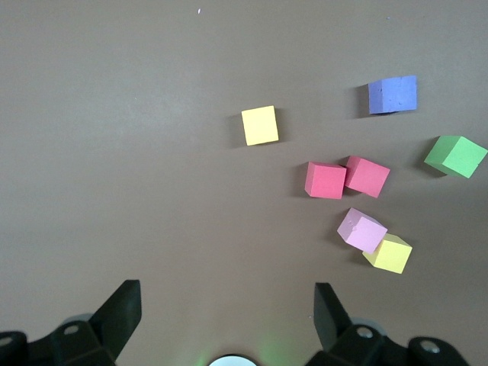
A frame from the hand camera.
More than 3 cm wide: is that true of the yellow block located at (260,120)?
yes
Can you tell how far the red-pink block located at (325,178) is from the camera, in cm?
55.2
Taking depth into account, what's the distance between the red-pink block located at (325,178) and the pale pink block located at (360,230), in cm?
12.4
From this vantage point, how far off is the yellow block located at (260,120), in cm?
53.7
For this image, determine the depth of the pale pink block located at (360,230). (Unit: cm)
57.1
